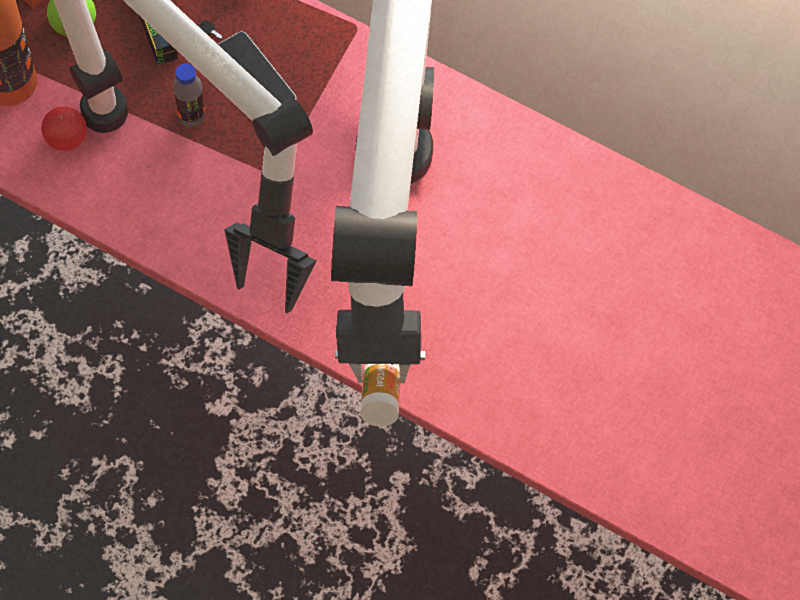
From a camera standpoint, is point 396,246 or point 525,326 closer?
point 396,246

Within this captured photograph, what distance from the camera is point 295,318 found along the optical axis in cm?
259.1

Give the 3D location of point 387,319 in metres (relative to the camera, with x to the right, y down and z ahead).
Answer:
(-0.016, 0.025, 2.165)

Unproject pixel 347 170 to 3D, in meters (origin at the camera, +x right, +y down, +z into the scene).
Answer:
(-0.082, -0.203, 2.699)

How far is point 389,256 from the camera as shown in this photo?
207.3 cm

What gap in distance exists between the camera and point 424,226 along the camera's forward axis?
2664 millimetres

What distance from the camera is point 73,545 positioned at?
3213mm

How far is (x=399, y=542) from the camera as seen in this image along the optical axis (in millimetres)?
3242

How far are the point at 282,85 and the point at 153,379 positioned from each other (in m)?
0.839

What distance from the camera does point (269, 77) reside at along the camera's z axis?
9.034 ft

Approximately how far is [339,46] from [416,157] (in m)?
0.256

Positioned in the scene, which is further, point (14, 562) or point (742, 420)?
point (14, 562)

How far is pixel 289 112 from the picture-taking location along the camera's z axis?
7.393 feet

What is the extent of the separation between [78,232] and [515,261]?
673mm

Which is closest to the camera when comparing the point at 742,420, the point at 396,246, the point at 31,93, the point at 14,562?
the point at 396,246

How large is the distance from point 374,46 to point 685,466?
0.819 meters

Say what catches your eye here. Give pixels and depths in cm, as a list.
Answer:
- bottle [380, 394]: 224.6 cm

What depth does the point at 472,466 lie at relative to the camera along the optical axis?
10.860 ft
